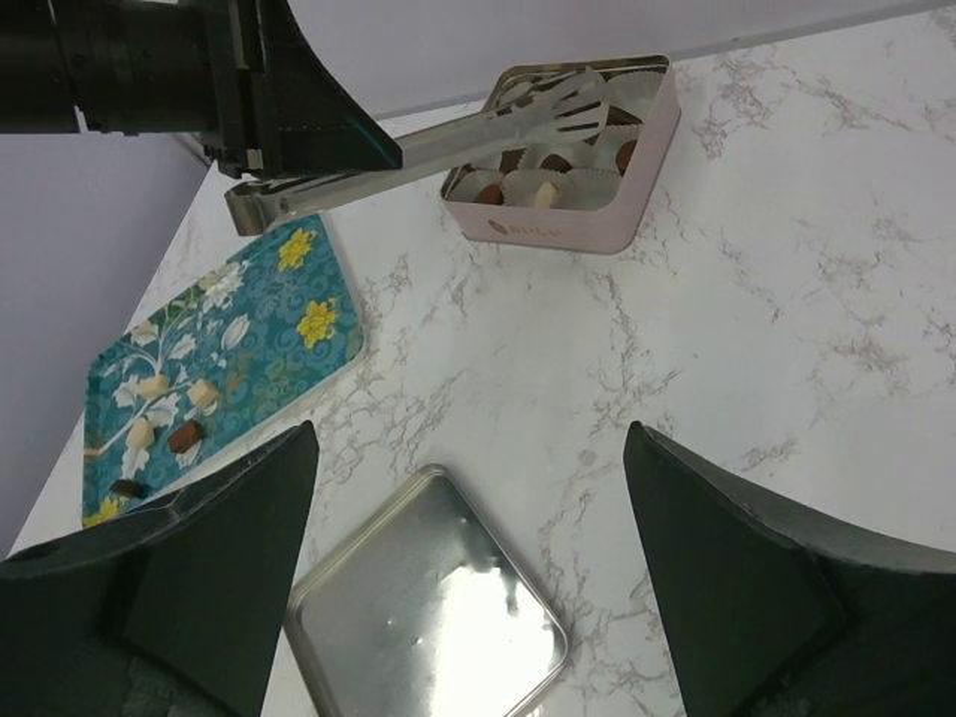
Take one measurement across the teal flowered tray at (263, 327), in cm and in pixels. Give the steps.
Physical size ≈ 37.6 cm
Edge pixels: (83, 451), (341, 274)
Size in the image = √((341 − 83)² + (451 − 274)²) = 313 px
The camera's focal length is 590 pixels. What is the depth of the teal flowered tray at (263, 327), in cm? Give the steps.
Distance from the camera = focal length × physical size / size in the image = 590 × 37.6 / 313 = 70.9 cm
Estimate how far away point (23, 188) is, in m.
0.735
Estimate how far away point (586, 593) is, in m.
0.395
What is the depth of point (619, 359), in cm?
46.4
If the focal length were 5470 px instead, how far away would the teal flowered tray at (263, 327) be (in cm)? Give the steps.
Distance from the camera = focal length × physical size / size in the image = 5470 × 37.6 / 313 = 657.1 cm
